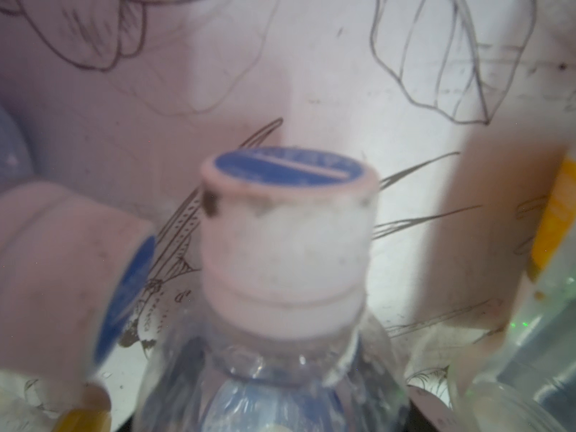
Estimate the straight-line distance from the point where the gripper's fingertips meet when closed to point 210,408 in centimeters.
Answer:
4.0

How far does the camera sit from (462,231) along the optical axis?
0.092 m

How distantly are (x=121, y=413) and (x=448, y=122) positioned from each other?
189 millimetres

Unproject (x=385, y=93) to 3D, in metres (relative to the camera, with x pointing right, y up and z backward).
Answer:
(0.027, 0.032, -0.069)

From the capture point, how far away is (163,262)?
0.286ft

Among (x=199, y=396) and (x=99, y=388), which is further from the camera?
(x=99, y=388)

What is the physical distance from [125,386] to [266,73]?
0.474 ft

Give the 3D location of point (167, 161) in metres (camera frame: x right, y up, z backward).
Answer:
(-0.036, 0.015, -0.071)

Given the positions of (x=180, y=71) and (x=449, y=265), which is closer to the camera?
(x=180, y=71)

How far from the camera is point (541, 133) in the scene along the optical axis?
78 millimetres

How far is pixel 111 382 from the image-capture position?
113mm

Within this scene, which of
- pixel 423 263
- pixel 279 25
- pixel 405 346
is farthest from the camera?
pixel 405 346

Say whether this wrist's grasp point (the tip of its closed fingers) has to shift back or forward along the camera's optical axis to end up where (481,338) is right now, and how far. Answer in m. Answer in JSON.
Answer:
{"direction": "forward", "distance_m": 0.025}

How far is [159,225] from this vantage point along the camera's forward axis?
8.0 cm

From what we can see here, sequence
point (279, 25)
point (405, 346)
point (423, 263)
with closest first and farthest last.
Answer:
1. point (279, 25)
2. point (423, 263)
3. point (405, 346)

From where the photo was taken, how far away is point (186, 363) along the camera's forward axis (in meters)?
0.077

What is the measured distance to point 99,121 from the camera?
2.51 inches

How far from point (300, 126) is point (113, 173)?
0.057 m

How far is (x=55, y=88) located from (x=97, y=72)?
12mm

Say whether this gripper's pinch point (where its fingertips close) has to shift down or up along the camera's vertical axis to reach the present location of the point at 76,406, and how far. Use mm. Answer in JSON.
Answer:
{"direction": "down", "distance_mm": 40}

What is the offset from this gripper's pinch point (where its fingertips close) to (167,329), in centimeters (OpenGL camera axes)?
(-4.6, 0.4, -0.5)

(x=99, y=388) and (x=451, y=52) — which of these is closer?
(x=451, y=52)

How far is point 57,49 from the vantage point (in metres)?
0.056

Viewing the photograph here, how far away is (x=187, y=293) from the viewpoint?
0.095m

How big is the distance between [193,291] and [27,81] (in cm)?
7.6

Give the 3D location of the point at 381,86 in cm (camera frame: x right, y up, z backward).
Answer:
(2.6, 3.3, -6.8)
